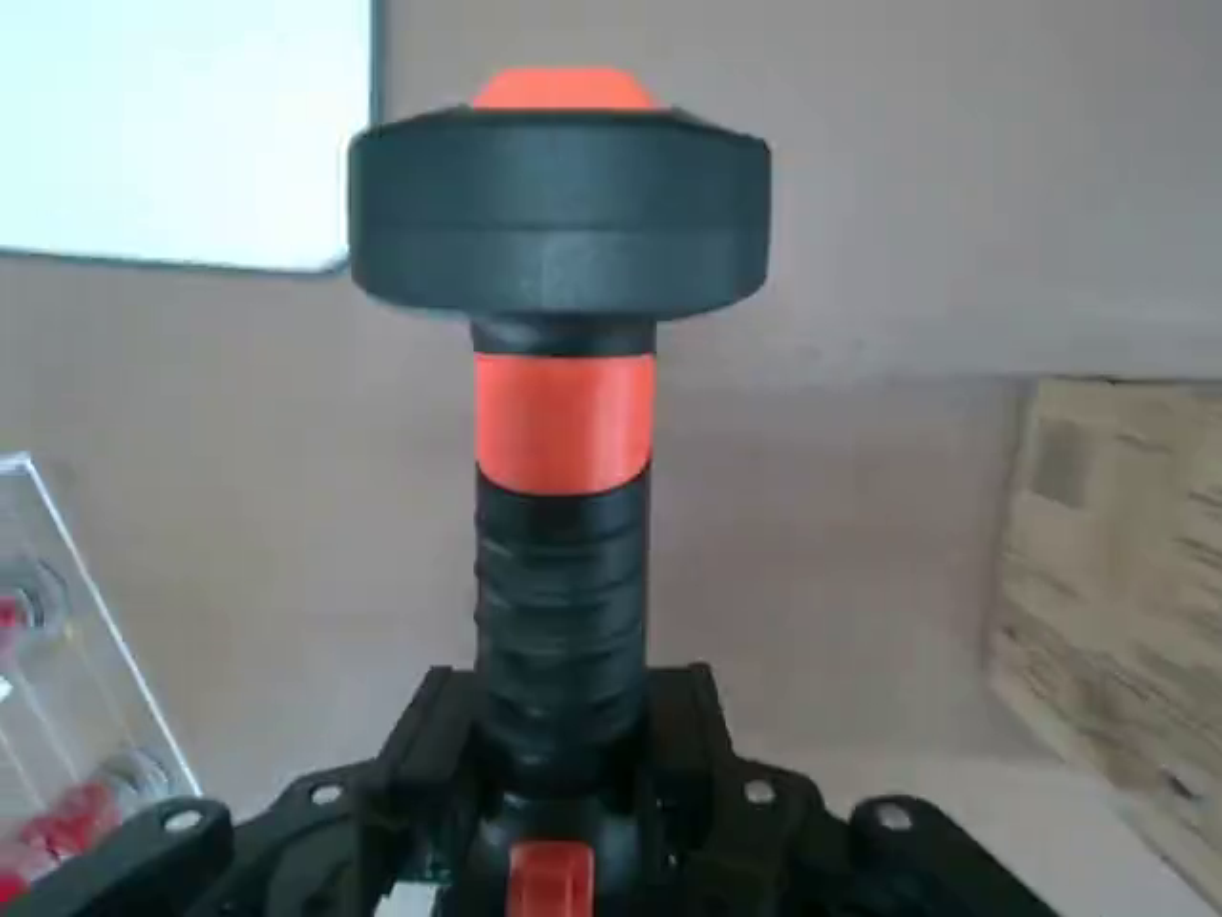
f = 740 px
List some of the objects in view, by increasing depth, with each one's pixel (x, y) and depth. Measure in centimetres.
1. cardboard box: [1106, 631], 35.5 cm
2. clear plastic container: [84, 742], 48.4 cm

